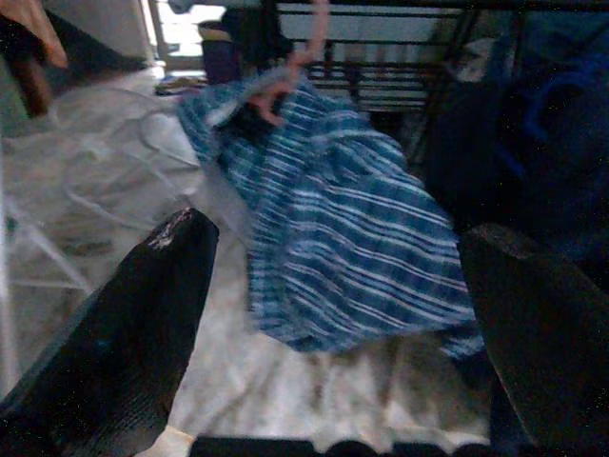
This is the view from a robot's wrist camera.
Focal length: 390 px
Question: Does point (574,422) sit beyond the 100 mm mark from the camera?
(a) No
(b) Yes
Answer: a

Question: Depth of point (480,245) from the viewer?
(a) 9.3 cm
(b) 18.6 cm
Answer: a

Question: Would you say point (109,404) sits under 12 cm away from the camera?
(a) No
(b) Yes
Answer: b

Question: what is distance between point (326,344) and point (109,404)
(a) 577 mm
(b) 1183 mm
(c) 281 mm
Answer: c

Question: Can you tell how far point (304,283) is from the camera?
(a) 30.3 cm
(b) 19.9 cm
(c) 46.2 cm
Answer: a

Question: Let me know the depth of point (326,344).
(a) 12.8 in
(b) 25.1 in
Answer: a

